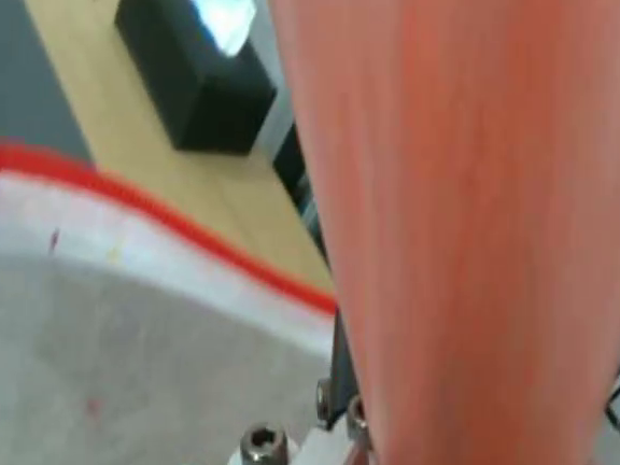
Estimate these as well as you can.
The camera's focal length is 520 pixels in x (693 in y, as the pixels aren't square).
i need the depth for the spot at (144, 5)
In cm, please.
That's 72.8 cm.
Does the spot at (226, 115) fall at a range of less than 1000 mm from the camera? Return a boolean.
True
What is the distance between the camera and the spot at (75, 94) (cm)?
About 67.1 cm.
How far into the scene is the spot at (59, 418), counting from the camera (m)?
0.227 m, roughly.
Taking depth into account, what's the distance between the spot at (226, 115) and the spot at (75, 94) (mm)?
Approximately 177 mm.
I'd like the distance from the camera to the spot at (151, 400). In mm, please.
Close to 241 mm.
